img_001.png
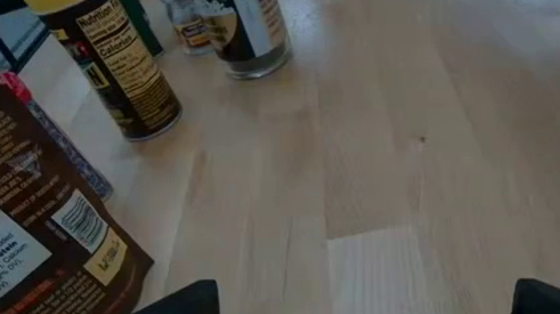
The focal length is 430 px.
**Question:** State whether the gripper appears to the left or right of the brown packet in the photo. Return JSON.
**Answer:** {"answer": "right"}

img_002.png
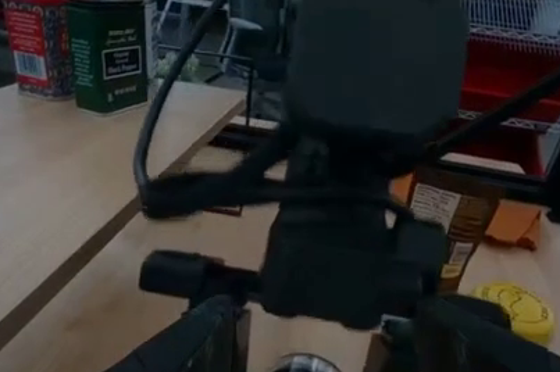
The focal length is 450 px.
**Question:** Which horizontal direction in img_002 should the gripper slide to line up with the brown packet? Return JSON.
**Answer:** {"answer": "right"}

